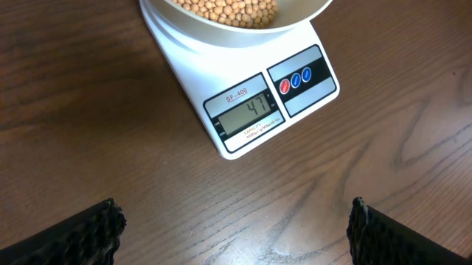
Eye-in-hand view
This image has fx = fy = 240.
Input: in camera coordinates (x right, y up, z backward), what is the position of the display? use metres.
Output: 0.016, 0.024, -0.231
